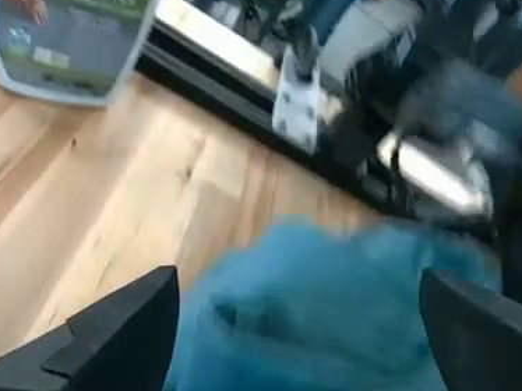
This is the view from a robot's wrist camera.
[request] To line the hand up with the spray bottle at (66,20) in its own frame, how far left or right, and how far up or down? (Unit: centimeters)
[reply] 14.0 cm left, 7.3 cm up.
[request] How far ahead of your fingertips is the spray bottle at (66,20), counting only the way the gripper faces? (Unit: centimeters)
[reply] 21.9 cm.
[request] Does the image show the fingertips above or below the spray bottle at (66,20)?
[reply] Below.
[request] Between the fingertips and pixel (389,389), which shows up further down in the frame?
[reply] Pixel (389,389).
